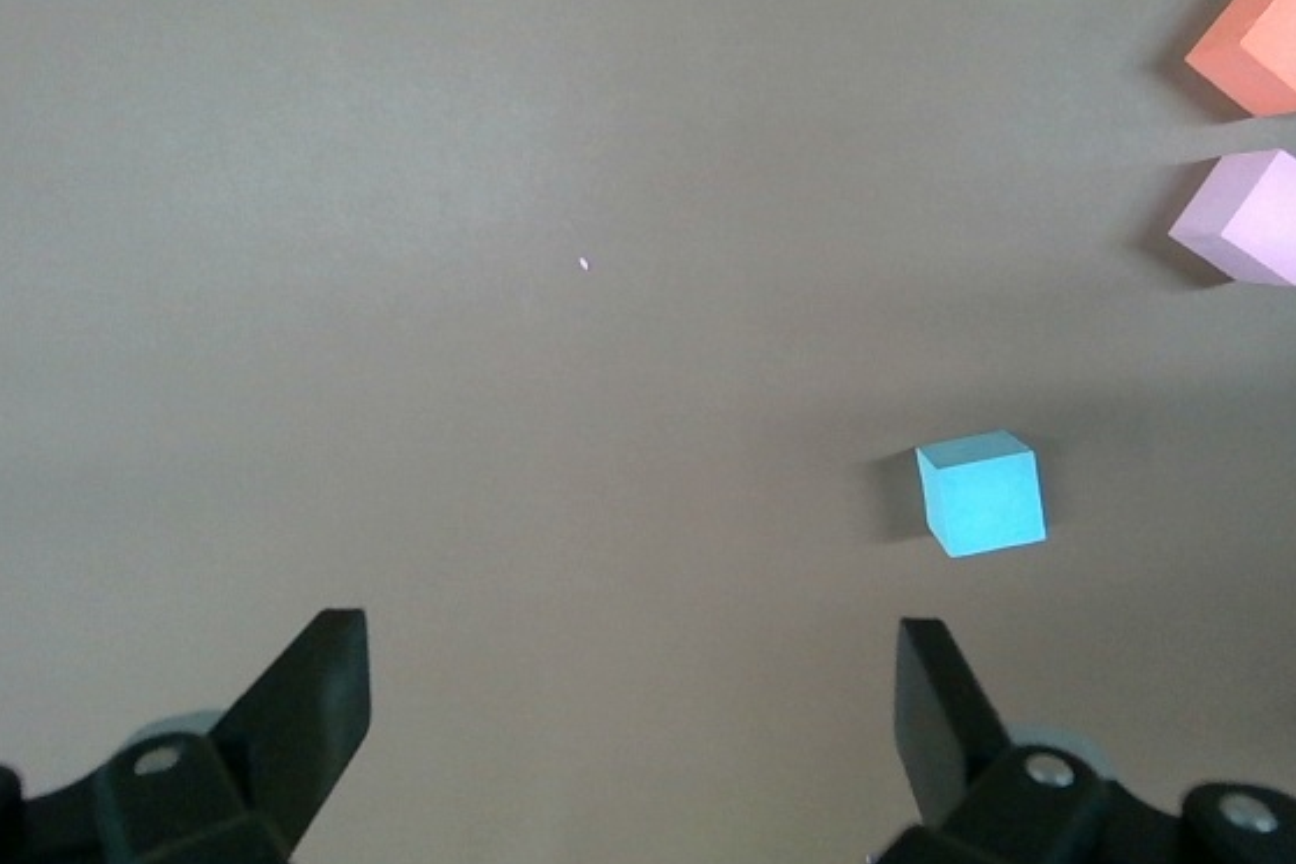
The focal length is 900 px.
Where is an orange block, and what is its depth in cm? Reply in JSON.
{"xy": [1290, 36], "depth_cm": 52.6}
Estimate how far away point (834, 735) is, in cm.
64.3
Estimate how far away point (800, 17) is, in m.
0.585
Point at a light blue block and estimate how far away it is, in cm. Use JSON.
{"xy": [978, 481], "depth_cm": 56.1}
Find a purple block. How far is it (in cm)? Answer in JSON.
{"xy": [1264, 214], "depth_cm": 54.0}
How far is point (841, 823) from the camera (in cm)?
65.0
